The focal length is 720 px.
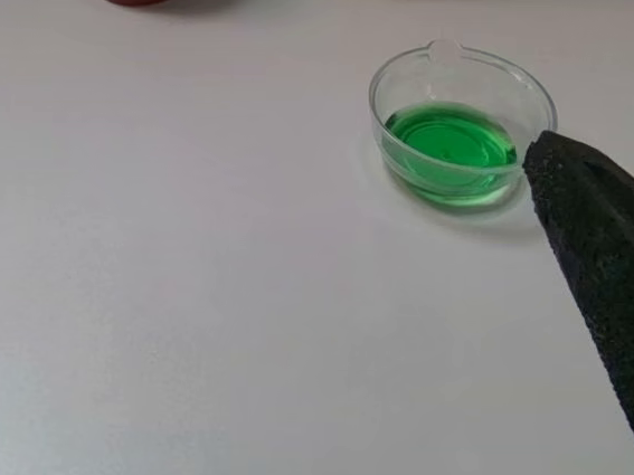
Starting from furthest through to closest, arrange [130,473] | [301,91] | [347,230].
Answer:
[301,91]
[347,230]
[130,473]

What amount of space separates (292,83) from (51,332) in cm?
20.4

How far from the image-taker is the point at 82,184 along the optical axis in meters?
0.362

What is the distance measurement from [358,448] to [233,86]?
21.9 centimetres

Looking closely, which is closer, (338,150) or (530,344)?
(530,344)

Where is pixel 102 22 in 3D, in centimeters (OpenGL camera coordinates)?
(-13.8, 13.9, -44.3)

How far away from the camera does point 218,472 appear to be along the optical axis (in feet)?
0.936

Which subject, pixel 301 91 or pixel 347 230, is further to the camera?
pixel 301 91

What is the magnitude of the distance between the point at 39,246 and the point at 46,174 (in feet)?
0.155

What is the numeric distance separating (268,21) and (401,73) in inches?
4.65

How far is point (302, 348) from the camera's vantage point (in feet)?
1.053

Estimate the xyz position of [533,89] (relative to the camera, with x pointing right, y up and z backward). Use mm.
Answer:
(108, 76, -387)

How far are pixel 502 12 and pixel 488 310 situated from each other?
0.757ft

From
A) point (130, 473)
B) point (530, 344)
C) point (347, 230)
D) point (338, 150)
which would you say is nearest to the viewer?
point (130, 473)

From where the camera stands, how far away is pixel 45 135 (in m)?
0.380

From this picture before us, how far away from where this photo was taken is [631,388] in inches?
4.18

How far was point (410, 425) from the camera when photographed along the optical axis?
0.306m

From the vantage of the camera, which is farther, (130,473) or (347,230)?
(347,230)

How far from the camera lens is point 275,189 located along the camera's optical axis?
373mm

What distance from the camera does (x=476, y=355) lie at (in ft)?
1.079

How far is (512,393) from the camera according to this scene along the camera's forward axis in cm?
32.0

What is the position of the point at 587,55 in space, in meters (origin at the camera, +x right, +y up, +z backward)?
(0.161, 0.112, -0.464)

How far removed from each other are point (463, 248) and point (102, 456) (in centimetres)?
19.1
